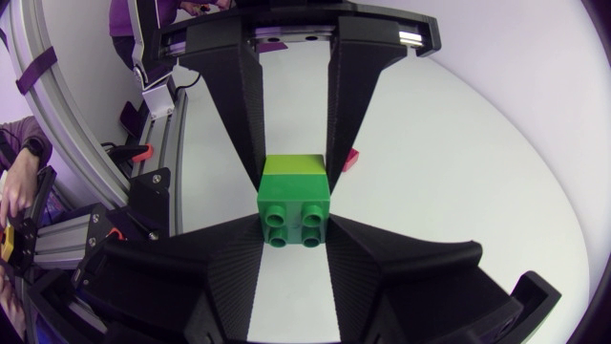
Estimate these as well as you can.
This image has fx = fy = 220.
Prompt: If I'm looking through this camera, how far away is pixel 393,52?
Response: About 3.1 in.

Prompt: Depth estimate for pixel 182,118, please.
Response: About 15.8 in.

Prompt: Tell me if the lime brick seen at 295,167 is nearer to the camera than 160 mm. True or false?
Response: True.

